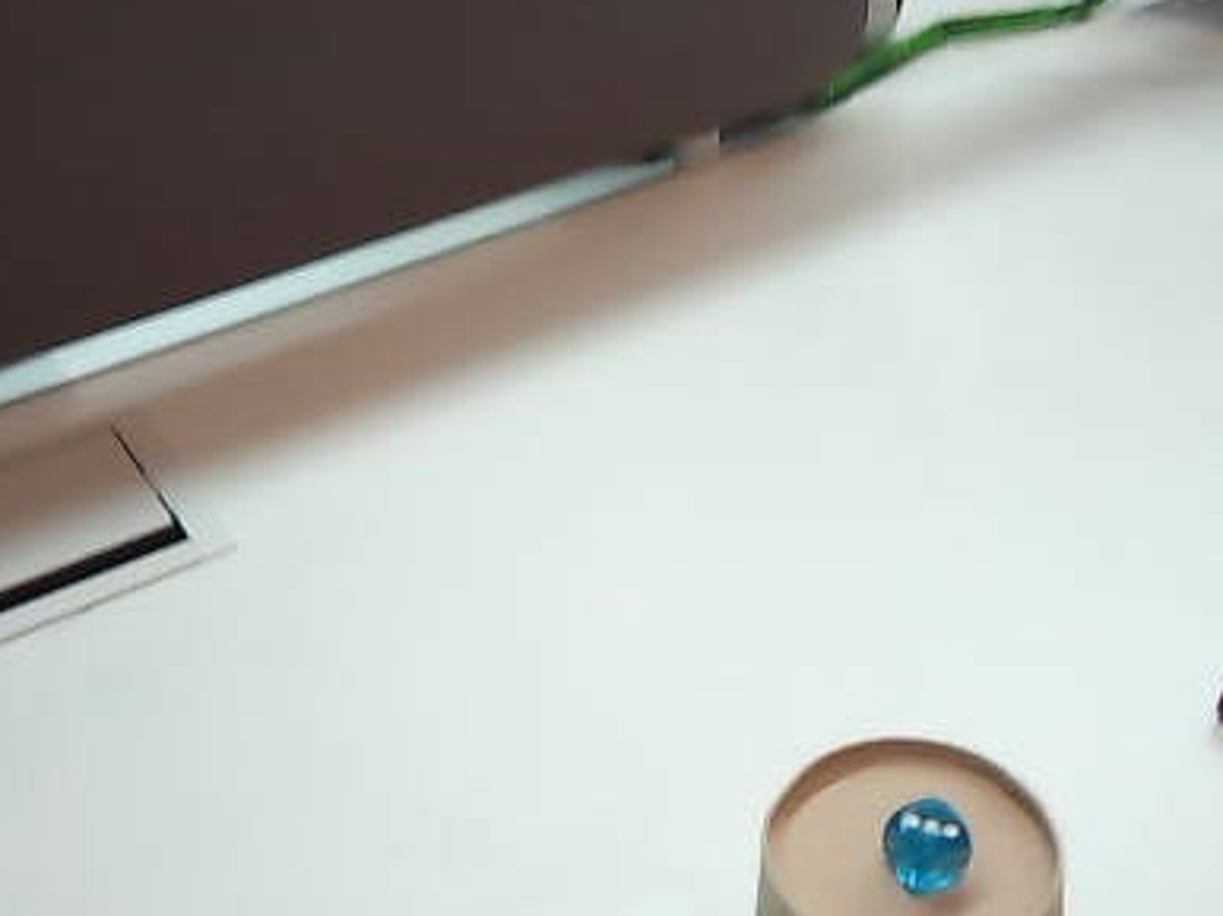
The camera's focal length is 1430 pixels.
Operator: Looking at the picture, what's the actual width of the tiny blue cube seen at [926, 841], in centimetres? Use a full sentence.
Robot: The breadth of the tiny blue cube seen at [926, 841] is about 1.5 centimetres.
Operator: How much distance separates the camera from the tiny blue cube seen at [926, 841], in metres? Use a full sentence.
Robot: Looking through the camera, the tiny blue cube seen at [926, 841] is about 0.249 metres away.
